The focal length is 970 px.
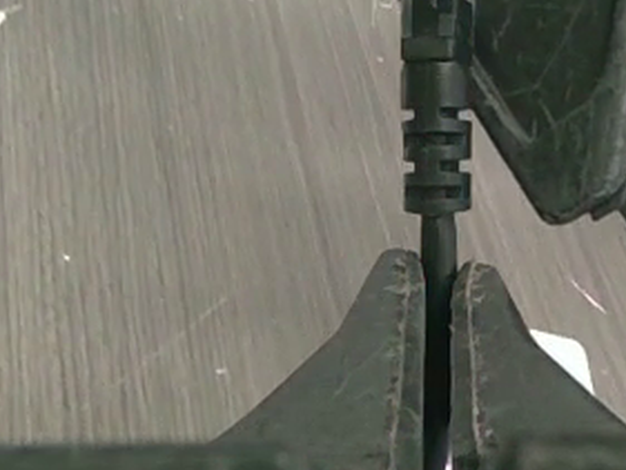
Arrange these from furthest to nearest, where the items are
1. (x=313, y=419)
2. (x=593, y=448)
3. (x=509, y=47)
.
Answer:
(x=509, y=47) → (x=313, y=419) → (x=593, y=448)

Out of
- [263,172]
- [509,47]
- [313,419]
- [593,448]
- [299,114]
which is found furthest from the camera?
[299,114]

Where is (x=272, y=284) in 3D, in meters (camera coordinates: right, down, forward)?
(-0.014, 0.019, 0.382)

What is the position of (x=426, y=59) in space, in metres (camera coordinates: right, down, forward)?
(0.015, -0.024, 0.127)

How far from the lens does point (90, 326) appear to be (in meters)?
0.338

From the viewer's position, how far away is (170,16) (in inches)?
17.26

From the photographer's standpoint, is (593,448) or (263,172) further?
(263,172)

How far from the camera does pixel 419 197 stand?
0.129 metres

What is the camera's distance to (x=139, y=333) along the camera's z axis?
1.130ft

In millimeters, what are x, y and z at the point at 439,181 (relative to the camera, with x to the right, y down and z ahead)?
(17, -7, 127)

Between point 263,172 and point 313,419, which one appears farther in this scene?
point 263,172

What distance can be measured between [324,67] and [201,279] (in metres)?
0.147

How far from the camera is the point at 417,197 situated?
0.423 feet

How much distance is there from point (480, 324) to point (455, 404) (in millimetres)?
23

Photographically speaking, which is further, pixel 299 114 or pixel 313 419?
pixel 299 114

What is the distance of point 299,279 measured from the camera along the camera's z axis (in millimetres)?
390

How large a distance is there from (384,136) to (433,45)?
334 mm

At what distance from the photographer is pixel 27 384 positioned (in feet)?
1.042

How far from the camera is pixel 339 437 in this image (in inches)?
3.22

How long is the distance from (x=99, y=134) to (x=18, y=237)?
2.28 inches

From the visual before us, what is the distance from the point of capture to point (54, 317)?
334 mm

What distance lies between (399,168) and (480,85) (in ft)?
1.036

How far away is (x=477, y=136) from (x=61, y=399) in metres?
0.259
